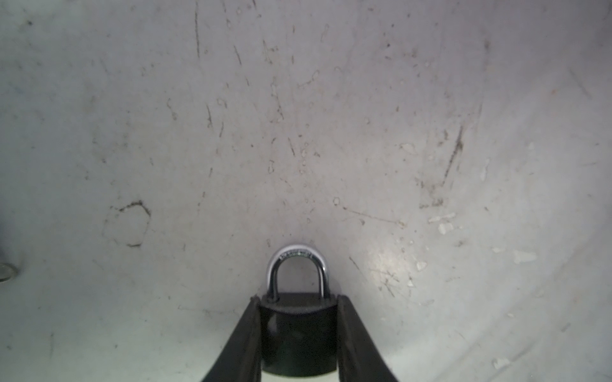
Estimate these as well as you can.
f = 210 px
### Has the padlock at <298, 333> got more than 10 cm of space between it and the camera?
No

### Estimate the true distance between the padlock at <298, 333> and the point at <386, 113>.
About 9 cm

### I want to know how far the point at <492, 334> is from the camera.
About 10 cm

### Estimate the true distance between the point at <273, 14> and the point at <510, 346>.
About 17 cm

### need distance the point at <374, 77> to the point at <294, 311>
About 9 cm

